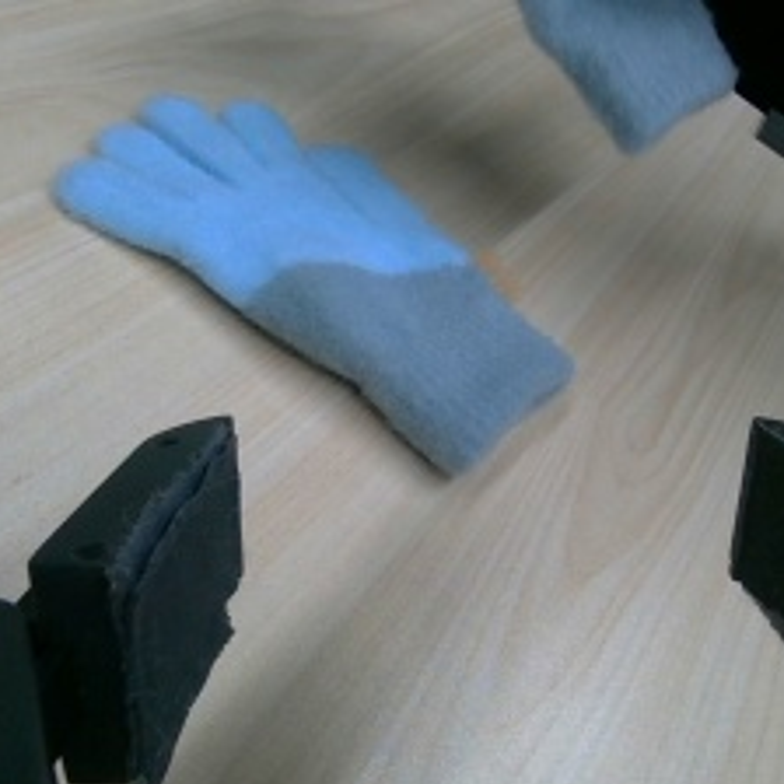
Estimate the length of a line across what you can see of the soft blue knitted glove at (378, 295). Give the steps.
True span: about 13.4 cm
Endpoints: (127, 123), (537, 405)
Apparent span = sqrt((537 - 127)^2 + (405 - 123)^2) = 498 px
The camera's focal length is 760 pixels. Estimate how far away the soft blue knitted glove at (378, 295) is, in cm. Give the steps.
Distance = focal length * true span / apparent span = 760 * 13.4 / 498 = 20.4 cm
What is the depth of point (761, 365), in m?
0.269
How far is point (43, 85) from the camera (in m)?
0.207
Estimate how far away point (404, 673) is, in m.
0.150
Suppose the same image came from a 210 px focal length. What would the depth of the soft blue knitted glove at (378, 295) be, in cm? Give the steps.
Distance = focal length * true span / apparent span = 210 * 13.4 / 498 = 5.7 cm
